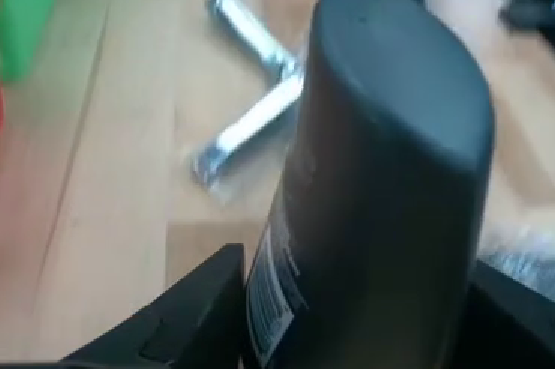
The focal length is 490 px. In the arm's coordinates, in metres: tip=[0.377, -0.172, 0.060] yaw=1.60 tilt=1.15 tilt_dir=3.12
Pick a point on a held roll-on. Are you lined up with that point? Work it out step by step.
Held roll-on: at (380, 132)
Spot straight below the gripper: (344, 266)
Error right in the image: about -0.006 m (measured parallel to the ground, though from here the point appears right of the landing spot)
Error up in the image: about -0.018 m (measured parallel to the ground, though from here the point appears above the landing spot)
Image right, in the arm's axes = (cos(yaw), sin(yaw)) = (cos(1.60), sin(1.60)) = (-0.029, 1.000)
Image up, in the arm's axes = (-sin(yaw), cos(yaw)) = (-1.000, -0.029)
Move = error right * image right + error up * image up = -0.006 * (-0.029, 1.000) + (-0.018) * (-1.000, -0.029) = (0.018, -0.005) m
Target = tip + move = (0.377, -0.172) + (0.018, -0.005) = (0.395, -0.177) m
Distance to move = sqrt(0.018^2 + (-0.005)^2) = 0.019 m
Lined up (within 0.02 m)? 0.019 < 0.02, so yes
